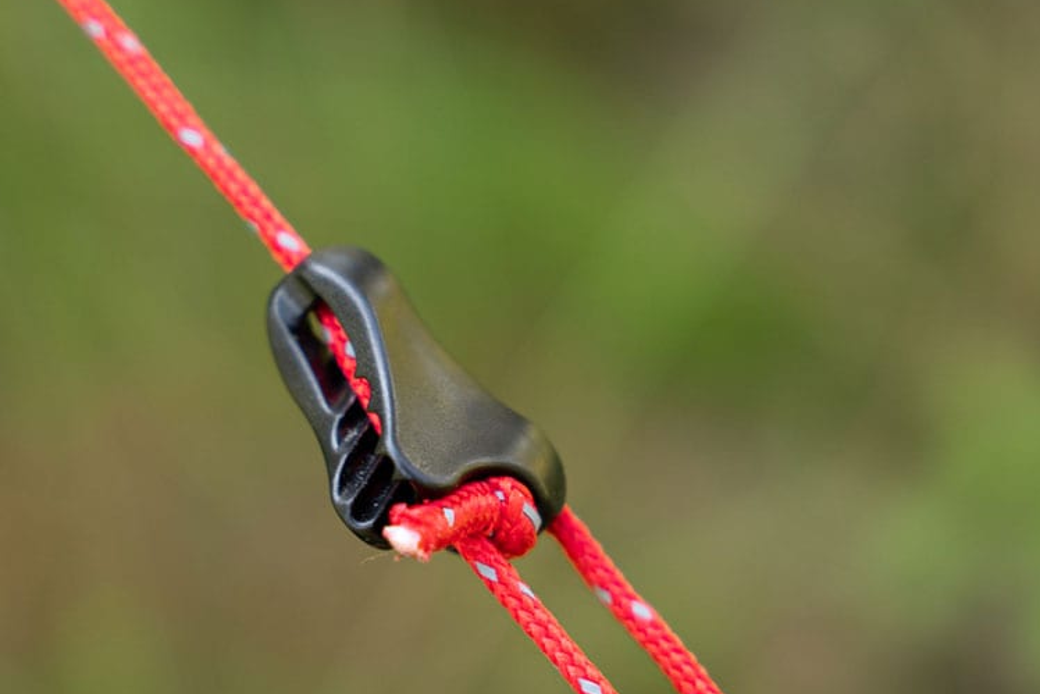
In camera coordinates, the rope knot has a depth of 17 cm.
